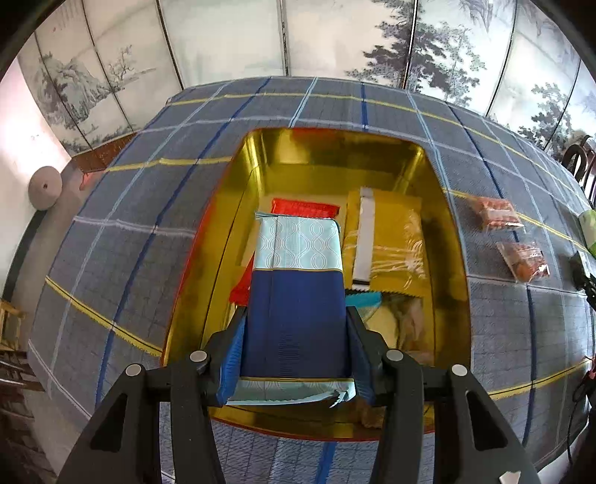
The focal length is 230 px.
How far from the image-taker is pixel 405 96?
35.3 cm

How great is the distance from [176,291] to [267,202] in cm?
11.5

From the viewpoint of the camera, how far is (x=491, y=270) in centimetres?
16.5

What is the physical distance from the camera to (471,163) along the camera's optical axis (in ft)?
0.800

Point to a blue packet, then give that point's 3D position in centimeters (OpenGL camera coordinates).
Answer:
(296, 302), at (0.0, -2.4, -11.1)

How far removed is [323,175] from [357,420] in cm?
21.8

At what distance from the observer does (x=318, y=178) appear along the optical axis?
222mm

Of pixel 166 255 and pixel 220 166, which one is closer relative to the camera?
pixel 166 255

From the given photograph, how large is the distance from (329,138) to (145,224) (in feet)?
0.696

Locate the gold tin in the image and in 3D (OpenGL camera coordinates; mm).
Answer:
(335,156), at (38, 98, -217)

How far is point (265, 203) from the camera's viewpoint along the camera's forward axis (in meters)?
0.210

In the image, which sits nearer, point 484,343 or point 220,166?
point 484,343

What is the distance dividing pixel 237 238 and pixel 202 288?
5.9 cm

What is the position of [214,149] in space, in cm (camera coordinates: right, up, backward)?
(-10.9, 13.6, -26.5)

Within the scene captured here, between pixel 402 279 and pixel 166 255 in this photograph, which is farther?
pixel 166 255

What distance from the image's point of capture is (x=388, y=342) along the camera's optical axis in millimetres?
145

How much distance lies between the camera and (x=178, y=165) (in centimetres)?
25.5

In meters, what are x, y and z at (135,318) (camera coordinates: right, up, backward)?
(-0.143, -0.057, -0.159)

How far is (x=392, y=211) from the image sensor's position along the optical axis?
0.575ft
